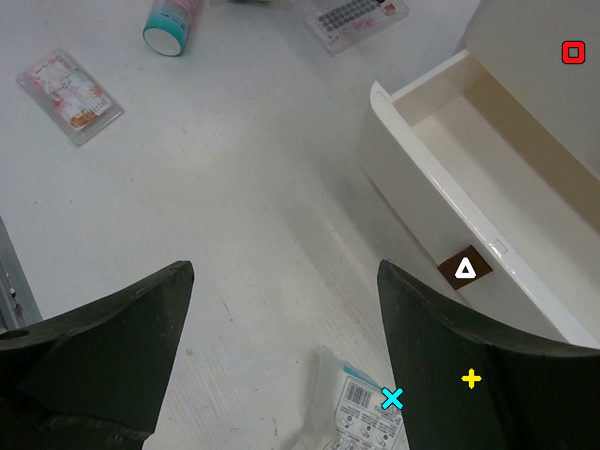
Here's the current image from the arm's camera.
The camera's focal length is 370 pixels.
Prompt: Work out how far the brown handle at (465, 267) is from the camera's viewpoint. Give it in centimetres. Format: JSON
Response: {"result_cm": 23.7}

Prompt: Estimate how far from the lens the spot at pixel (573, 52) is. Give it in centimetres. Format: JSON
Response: {"result_cm": 19.6}

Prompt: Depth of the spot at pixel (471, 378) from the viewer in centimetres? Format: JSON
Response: {"result_cm": 7.2}

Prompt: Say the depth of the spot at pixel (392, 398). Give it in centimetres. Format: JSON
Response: {"result_cm": 29.3}

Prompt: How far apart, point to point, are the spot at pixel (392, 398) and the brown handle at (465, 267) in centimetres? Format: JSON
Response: {"result_cm": 12.8}

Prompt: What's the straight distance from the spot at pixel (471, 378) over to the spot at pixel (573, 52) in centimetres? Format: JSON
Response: {"result_cm": 21.0}

